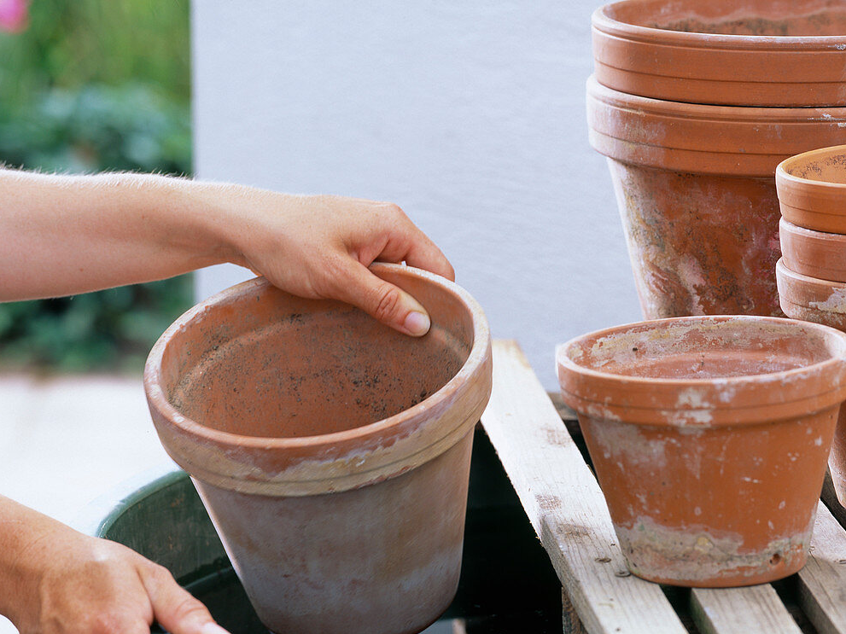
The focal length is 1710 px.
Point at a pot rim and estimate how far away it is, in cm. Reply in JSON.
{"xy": [330, 437], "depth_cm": 88.4}
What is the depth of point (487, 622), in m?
1.07
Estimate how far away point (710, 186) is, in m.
1.08
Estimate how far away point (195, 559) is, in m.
1.13
